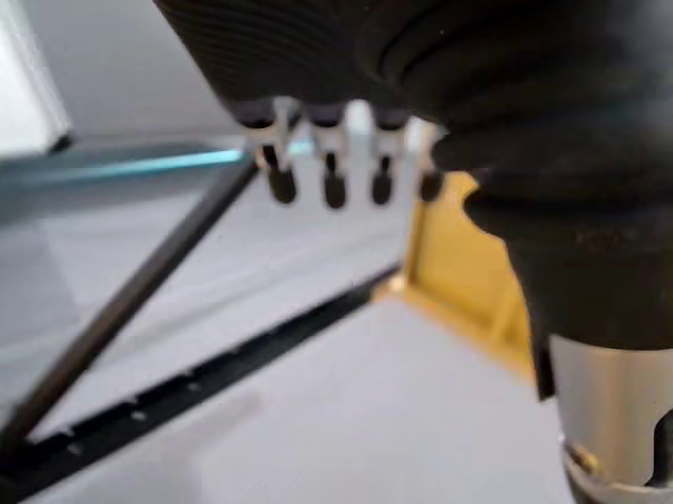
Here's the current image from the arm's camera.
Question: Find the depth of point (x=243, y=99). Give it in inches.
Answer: Depth: 4.5 inches.

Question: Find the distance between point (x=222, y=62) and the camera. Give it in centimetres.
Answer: Its depth is about 9.8 centimetres.

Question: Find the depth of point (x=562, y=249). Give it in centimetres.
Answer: About 6.3 centimetres from the camera.

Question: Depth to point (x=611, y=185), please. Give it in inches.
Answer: Point (x=611, y=185) sits about 2.5 inches away.

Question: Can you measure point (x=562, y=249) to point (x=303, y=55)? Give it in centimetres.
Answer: Close to 9.3 centimetres.

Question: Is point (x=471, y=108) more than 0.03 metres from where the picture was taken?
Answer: yes

